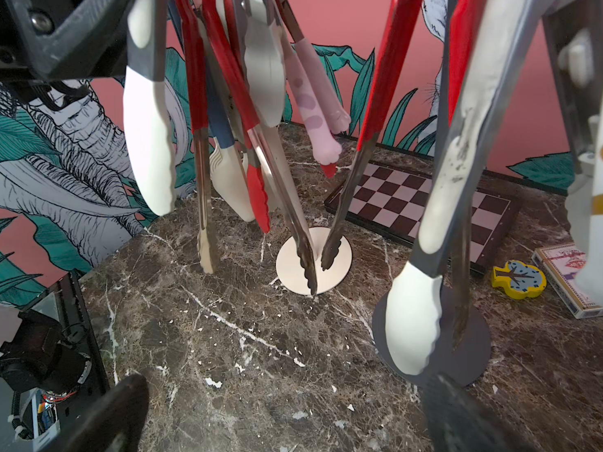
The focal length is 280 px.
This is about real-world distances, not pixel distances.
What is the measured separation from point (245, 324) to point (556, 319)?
42.2 centimetres

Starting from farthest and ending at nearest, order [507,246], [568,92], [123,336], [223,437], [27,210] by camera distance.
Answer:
[27,210] → [123,336] → [507,246] → [223,437] → [568,92]

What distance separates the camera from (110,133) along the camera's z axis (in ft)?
2.03

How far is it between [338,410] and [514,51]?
1.218 feet

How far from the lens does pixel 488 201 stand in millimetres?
465

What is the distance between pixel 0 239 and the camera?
0.55m

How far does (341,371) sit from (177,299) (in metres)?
0.34

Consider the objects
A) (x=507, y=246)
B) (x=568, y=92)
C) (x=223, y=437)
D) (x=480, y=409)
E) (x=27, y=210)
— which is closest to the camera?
(x=480, y=409)

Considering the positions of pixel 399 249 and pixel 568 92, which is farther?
pixel 399 249

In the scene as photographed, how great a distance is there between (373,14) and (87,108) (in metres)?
0.62

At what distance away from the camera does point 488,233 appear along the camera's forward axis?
0.43 metres

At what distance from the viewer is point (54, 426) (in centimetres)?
41.0

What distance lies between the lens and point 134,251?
65.4cm

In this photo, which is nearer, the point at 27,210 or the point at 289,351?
the point at 289,351

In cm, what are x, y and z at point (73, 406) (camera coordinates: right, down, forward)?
(-37.8, 27.9, 42.2)

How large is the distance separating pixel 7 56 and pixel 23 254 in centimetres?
68.7

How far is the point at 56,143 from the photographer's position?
0.56m

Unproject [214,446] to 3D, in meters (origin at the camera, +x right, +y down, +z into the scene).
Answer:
(-0.116, 0.272, 0.352)

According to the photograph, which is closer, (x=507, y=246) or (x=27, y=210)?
(x=507, y=246)

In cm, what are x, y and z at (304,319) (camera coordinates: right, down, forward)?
(0.3, 14.0, 43.9)

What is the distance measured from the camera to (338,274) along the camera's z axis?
18.61 inches

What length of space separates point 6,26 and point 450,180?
21.9 centimetres

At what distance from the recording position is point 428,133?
618mm
